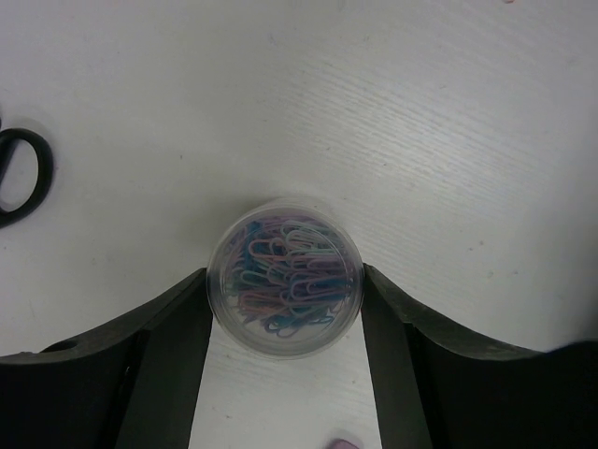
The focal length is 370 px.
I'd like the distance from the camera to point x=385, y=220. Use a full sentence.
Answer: The distance from the camera to point x=385, y=220 comes out to 19.8 cm.
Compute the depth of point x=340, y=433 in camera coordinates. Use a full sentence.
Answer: Point x=340, y=433 has a depth from the camera of 21.7 cm.
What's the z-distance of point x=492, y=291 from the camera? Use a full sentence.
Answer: From where the picture was taken, point x=492, y=291 is about 20.7 cm away.
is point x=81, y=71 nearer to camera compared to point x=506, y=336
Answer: yes
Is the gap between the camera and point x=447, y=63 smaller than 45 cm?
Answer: yes
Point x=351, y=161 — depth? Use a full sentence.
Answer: From the viewpoint of this photo, point x=351, y=161 is 19.2 cm away.
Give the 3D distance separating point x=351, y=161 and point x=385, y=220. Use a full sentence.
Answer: The vector from point x=351, y=161 to point x=385, y=220 has a length of 3.6 cm.
